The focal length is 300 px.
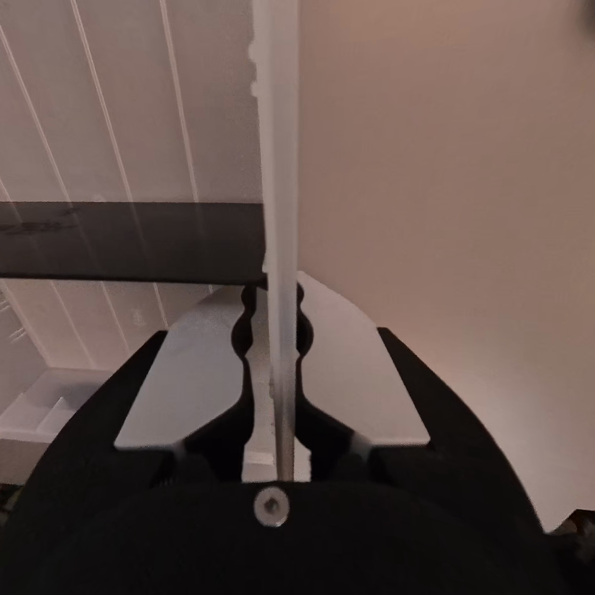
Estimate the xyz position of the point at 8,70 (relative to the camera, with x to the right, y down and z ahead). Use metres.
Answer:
(-0.124, -0.098, 0.121)

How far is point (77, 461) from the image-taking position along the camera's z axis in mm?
57

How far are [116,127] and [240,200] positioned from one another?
64mm

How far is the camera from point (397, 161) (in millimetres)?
138

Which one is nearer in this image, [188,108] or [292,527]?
[292,527]

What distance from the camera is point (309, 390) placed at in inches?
2.98

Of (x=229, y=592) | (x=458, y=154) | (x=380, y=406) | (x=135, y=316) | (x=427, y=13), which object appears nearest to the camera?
(x=229, y=592)

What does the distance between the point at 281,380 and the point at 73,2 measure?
16.0 cm

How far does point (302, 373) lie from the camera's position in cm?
8.0

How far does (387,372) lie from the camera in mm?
82

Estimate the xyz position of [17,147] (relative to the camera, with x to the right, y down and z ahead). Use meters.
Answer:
(-0.137, -0.073, 0.137)

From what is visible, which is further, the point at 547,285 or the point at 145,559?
the point at 547,285

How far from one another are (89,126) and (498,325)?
239 millimetres

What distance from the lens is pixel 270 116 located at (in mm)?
54

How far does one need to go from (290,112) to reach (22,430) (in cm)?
25.5

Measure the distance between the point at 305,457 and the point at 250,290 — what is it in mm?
205

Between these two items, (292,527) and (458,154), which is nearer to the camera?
(292,527)

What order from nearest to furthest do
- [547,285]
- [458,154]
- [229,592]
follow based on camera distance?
[229,592]
[458,154]
[547,285]

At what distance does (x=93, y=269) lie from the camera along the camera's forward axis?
9.5cm

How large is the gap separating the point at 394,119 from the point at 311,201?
4.8cm

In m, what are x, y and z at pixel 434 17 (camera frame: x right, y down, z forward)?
(0.048, -0.100, 0.112)

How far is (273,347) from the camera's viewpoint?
0.082 meters

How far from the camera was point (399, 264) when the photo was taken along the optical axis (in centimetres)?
16.6
